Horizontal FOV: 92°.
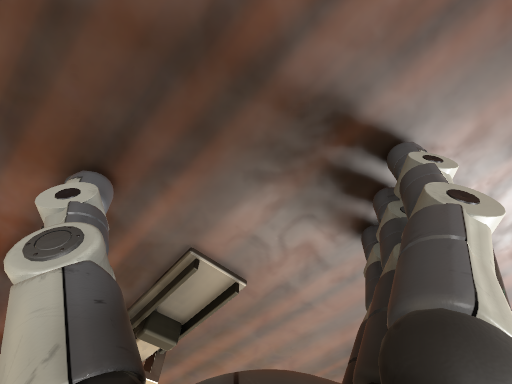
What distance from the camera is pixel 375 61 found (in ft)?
0.421

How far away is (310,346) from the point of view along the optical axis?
0.252 m

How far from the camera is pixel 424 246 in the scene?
6.5cm

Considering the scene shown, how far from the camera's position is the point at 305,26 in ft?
0.393

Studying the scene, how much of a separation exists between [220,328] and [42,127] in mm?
208

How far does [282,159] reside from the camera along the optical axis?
15.3cm

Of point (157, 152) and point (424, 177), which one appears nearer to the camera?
point (424, 177)

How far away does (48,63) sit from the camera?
124 millimetres

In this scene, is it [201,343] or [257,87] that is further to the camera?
[201,343]

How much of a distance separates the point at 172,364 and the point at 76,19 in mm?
299

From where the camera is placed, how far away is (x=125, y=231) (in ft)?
0.575

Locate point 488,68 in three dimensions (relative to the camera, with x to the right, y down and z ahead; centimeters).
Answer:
(12.3, -6.5, 13.1)

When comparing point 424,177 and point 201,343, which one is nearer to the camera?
point 424,177

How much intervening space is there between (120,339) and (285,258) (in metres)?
0.139

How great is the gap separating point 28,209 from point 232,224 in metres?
0.135

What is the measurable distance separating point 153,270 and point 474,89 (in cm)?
24.0

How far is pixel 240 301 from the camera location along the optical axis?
0.215 metres

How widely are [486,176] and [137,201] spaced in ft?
0.756

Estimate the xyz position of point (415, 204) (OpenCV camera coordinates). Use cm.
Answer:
(6.3, 0.5, 9.8)

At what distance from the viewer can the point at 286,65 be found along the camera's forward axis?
12.8 cm

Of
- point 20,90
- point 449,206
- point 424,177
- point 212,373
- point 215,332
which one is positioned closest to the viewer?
point 449,206

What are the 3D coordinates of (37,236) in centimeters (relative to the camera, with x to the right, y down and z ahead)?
(-7.9, 1.6, 9.0)

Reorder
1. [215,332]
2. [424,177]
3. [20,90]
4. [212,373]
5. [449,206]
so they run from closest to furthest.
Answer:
[449,206] → [424,177] → [20,90] → [215,332] → [212,373]
